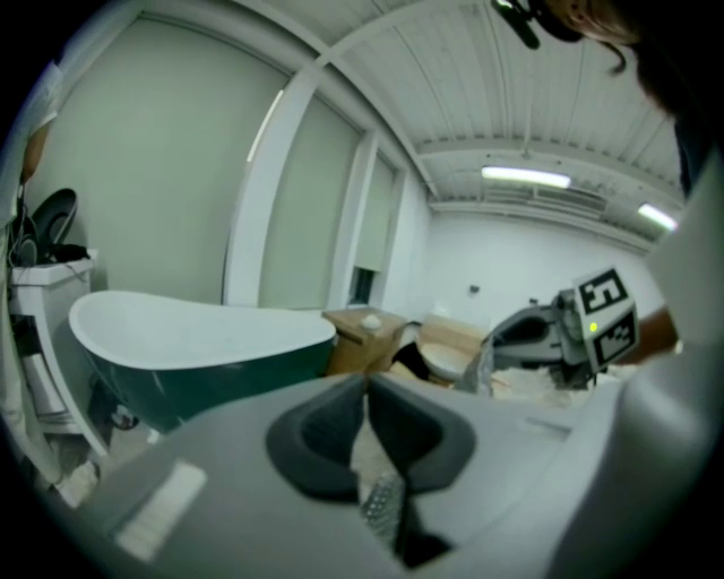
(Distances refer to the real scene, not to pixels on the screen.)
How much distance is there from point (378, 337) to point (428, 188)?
10.491ft

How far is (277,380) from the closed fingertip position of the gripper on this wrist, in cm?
69.3

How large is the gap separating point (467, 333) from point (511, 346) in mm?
1024

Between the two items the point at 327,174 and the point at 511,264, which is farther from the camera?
the point at 511,264

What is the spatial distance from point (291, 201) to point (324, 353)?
1.142 meters

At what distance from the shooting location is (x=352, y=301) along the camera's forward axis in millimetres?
2449

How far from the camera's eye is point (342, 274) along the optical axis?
1665 mm

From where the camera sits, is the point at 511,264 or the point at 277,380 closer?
the point at 277,380

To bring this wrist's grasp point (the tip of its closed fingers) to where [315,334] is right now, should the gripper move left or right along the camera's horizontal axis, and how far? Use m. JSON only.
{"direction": "left", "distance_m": 0.278}

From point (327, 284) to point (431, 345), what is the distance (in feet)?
3.728

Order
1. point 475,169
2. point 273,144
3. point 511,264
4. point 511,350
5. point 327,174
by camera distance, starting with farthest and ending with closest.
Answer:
1. point 511,264
2. point 475,169
3. point 327,174
4. point 273,144
5. point 511,350

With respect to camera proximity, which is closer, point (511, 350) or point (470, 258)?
point (511, 350)

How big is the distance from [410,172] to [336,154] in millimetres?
1377

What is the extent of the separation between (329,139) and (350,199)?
0.626m

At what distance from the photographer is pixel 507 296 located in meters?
2.494

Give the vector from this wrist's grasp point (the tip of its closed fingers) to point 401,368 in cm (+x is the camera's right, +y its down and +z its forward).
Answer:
(18.2, 34.5, 70.3)

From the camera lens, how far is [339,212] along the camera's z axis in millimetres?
1611

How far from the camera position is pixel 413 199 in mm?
2496

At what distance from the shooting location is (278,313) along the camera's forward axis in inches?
43.32

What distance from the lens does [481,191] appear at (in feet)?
8.270

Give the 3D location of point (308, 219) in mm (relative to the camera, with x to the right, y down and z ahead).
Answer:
(-472, -599, 1360)

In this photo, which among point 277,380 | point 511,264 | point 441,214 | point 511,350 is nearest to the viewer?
point 511,350

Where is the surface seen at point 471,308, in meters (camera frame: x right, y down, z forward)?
(1.991, 0.340, 2.850)

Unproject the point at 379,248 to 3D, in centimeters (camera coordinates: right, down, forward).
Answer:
(21.1, -55.1, 220.7)

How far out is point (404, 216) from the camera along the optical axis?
2.339 metres

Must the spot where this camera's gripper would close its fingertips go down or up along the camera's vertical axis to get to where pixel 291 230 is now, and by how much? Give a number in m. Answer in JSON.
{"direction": "up", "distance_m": 0.531}

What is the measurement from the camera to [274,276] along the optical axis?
123.5 centimetres
